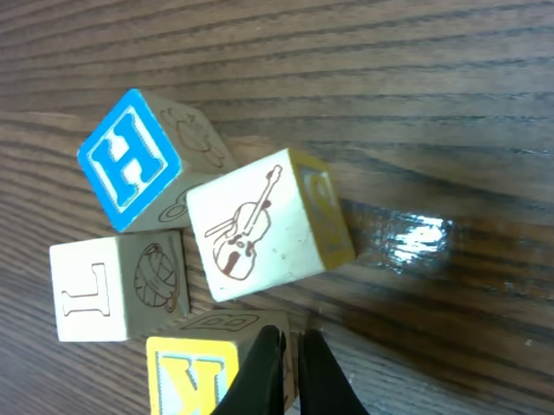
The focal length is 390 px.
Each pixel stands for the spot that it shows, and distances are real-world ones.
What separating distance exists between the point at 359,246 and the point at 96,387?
0.125 m

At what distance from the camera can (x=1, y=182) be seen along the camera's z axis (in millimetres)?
187

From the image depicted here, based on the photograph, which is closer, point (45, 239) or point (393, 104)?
point (393, 104)

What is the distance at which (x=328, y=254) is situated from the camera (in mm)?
90

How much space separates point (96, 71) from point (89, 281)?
9.0 cm

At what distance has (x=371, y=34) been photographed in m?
0.109

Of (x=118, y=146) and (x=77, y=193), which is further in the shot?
(x=77, y=193)

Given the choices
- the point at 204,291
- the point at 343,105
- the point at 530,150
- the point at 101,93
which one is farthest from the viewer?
the point at 101,93

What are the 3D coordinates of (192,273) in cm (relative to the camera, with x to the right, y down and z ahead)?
(-3.0, 2.3, 13.8)

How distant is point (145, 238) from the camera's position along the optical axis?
12.3cm

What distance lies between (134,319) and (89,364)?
0.066 m

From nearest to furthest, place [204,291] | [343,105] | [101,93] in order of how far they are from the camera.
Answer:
[343,105], [204,291], [101,93]

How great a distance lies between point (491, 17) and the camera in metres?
0.095

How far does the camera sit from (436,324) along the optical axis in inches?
4.00

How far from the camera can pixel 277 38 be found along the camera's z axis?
0.404 feet

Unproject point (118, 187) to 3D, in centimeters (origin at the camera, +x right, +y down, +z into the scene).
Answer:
(-4.5, -0.6, 11.2)

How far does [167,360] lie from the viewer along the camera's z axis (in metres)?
0.099

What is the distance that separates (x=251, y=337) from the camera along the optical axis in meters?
0.098

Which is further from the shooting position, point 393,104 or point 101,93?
point 101,93

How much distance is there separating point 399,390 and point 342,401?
0.185ft

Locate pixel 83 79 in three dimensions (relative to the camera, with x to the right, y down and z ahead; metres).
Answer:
(-0.080, -0.053, 0.163)

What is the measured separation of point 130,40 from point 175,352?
118 millimetres
